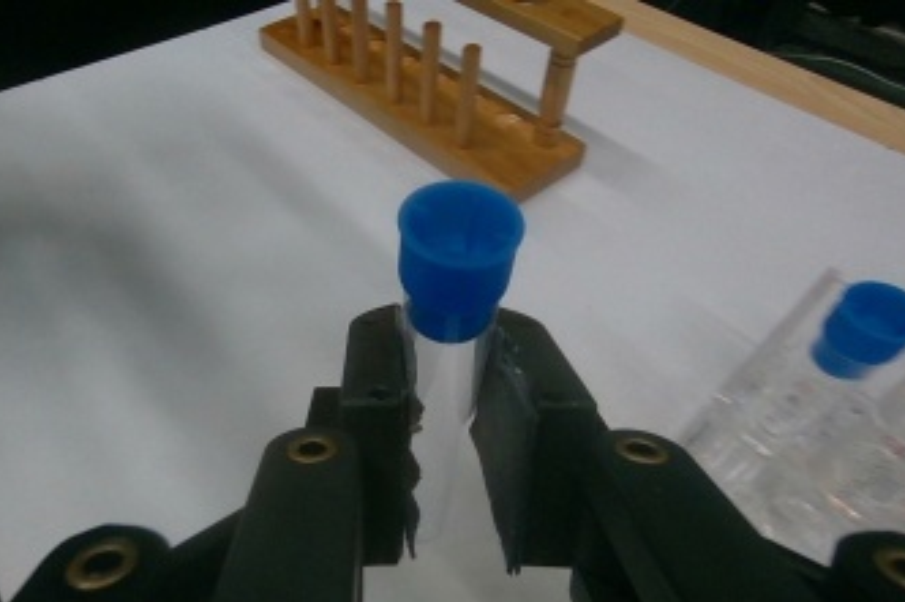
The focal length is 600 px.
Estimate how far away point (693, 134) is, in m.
0.367
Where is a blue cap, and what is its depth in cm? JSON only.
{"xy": [462, 254], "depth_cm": 6.4}
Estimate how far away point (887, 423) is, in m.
0.161
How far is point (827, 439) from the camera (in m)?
0.161
